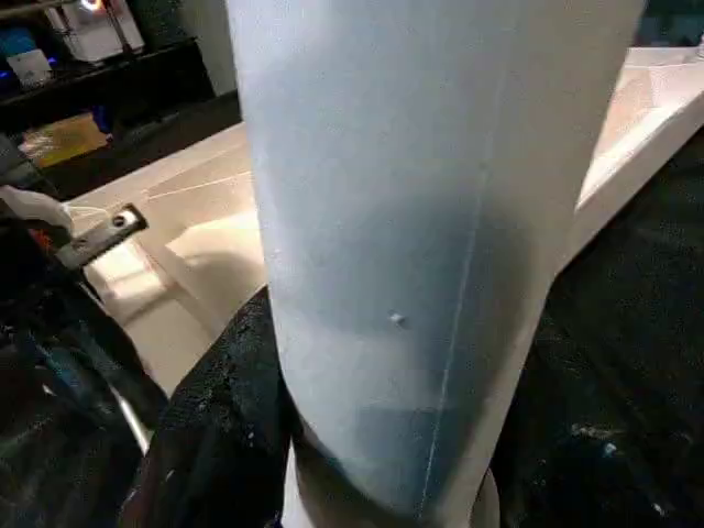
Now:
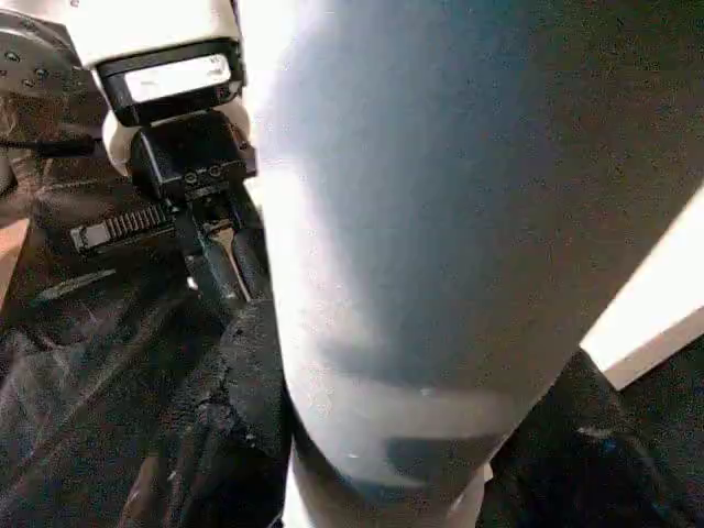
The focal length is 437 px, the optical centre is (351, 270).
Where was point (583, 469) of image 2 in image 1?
on the gripper
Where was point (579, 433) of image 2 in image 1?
on the gripper
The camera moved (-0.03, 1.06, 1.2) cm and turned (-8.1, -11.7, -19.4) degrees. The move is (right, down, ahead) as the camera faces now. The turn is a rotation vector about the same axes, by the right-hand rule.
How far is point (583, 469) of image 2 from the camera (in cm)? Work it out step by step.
Match in image 1: it moves with the camera, so can't triangulate
Depth by eye ≈ 6.8 cm
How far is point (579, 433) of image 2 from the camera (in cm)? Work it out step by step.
Match in image 1: it moves with the camera, so can't triangulate
Depth by eye ≈ 7.0 cm
